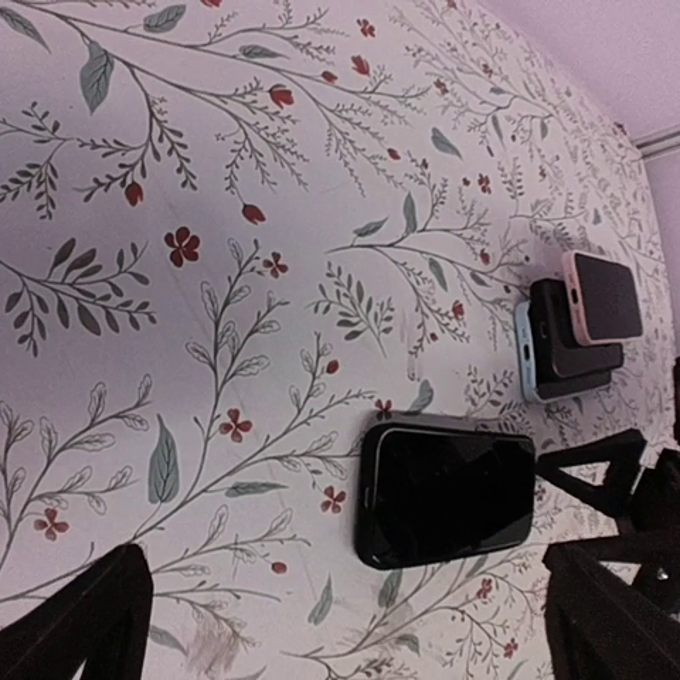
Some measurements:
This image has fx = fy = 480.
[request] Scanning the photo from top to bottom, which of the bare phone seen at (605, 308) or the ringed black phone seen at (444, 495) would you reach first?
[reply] The bare phone
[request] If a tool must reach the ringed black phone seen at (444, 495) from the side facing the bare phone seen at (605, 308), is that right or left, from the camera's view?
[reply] Right
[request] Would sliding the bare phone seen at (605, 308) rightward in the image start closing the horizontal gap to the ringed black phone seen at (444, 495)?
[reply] No
